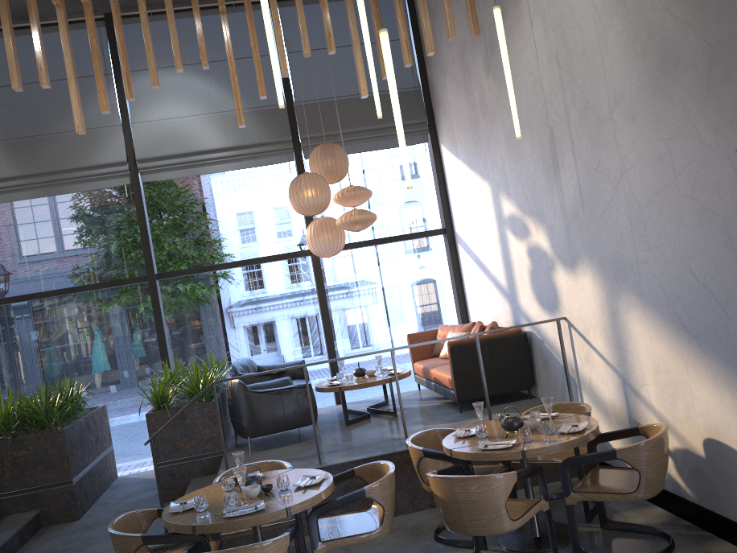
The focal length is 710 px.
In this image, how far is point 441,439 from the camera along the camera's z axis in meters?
5.65

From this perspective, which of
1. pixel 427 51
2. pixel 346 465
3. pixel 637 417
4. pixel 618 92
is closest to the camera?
pixel 618 92

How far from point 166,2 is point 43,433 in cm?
422

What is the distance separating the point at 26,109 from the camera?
347 inches

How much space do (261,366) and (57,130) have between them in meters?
3.85

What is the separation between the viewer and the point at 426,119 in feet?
31.0

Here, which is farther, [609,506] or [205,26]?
[205,26]

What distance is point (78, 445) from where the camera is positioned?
7.34m

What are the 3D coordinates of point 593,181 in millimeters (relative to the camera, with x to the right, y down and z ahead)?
(1712, -723, 5437)

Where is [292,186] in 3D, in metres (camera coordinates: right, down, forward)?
(-0.82, -0.98, 7.75)

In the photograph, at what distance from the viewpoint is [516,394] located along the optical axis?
7.77 meters

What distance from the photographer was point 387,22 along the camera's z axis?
31.2ft

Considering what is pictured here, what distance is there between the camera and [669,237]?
455 cm

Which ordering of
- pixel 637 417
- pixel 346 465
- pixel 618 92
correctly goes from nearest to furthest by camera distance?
pixel 618 92 → pixel 637 417 → pixel 346 465

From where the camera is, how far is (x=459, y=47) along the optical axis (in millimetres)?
8044

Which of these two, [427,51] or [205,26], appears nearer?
[427,51]

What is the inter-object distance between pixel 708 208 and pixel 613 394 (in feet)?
6.71

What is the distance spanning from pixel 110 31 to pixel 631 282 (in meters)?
7.13

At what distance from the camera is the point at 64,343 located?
29.3ft

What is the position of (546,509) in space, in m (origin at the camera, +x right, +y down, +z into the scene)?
(1.12, 1.47, 4.47)

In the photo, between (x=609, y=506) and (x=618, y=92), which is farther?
(x=609, y=506)

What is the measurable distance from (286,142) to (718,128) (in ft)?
20.2

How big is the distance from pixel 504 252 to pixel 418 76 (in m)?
3.19
